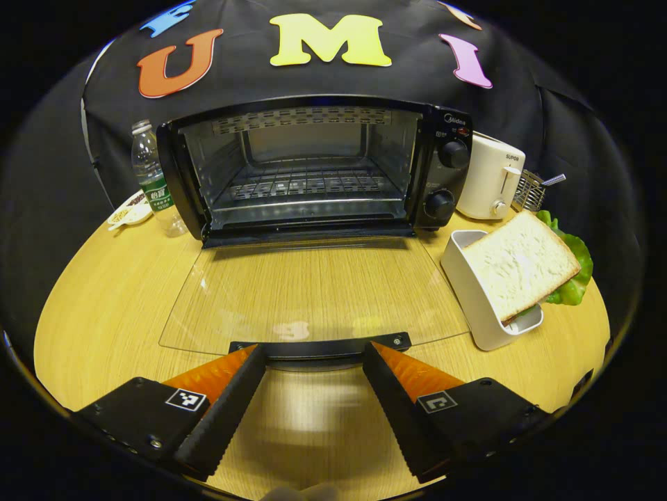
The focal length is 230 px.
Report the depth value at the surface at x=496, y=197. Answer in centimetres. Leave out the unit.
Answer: 27.4
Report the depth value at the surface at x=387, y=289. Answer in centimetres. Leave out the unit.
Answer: 22.0
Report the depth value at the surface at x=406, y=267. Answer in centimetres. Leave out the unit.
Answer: 24.2
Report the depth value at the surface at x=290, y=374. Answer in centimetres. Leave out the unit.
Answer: 15.3
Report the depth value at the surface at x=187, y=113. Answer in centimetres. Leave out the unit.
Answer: 13.5
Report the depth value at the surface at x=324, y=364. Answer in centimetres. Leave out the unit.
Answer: 15.5
